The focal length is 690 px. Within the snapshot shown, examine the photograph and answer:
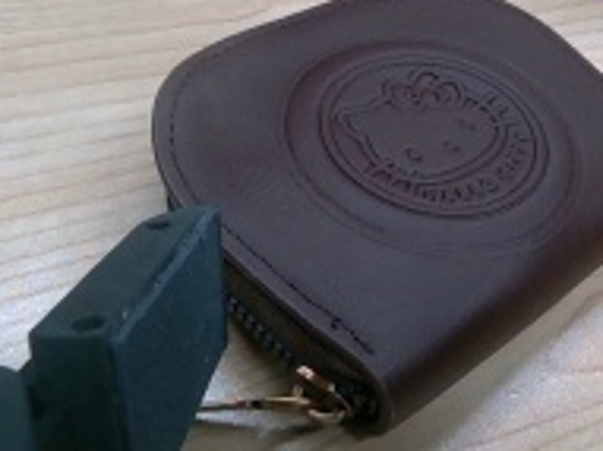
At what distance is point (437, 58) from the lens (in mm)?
159

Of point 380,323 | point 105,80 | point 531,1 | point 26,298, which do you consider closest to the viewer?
point 380,323

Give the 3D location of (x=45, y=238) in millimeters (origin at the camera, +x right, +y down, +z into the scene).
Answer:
(-52, 2, 147)

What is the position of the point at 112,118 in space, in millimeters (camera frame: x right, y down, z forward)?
(-45, -26, 170)

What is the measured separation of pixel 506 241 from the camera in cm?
12.9

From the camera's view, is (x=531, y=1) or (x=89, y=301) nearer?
(x=89, y=301)

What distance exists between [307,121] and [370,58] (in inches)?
1.06

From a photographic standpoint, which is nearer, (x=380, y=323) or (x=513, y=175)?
(x=380, y=323)

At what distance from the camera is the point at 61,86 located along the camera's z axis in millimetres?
174

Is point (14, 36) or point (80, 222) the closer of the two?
point (80, 222)

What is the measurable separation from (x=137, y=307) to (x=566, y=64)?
13.0 centimetres

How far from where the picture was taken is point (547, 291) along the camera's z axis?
0.131m

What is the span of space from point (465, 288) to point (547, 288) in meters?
0.020

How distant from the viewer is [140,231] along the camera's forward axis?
0.091 metres

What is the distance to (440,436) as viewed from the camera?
5.13 inches

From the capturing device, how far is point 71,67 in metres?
0.179

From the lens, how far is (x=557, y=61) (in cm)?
16.3

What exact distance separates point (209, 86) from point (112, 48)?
0.057 metres

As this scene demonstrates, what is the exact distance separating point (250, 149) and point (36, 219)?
1.94 inches

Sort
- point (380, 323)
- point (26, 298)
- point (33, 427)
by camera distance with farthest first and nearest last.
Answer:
point (26, 298) → point (380, 323) → point (33, 427)

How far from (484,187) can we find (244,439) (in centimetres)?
6.7

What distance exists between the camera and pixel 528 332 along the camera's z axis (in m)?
0.147

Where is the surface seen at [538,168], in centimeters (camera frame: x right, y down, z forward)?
(5.0, -1.2, 14.1)
